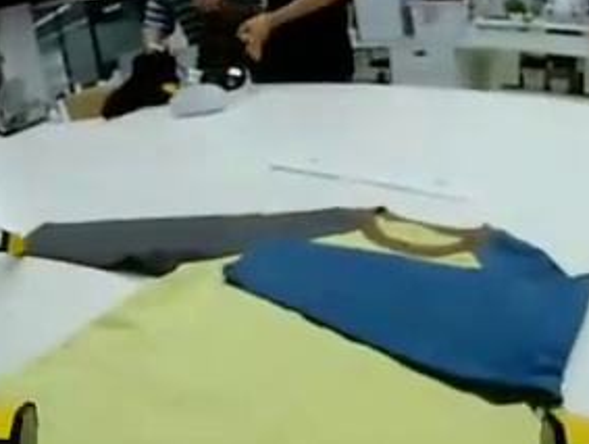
**Question:** 100 mm: is the blue sleeve at (411,309) farther than that from the camera?
**Answer:** yes

**Question:** How far from the camera would you say the spot at (415,336) is?
**Answer:** 274 mm

**Question:** Can you tell how far the spot at (527,311) is from the camera?
**Answer:** 270 mm

**Question:** Has the spot at (19,17) got more than 3000 mm of space between it and the camera?
**Answer:** yes

